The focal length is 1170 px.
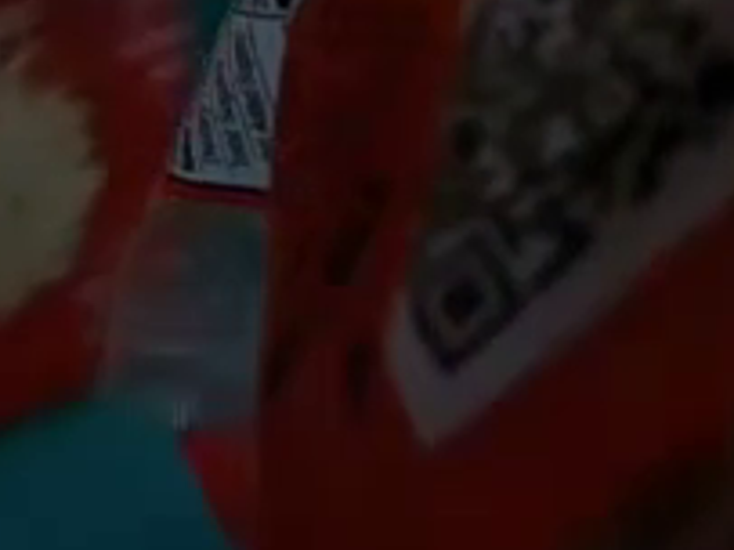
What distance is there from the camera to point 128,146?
0.210m

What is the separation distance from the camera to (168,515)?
218 mm

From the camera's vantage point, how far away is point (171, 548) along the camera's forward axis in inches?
8.38

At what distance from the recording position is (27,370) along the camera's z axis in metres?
0.218

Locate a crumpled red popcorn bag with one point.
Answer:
[659,197]

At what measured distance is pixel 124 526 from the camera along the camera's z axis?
0.215 meters
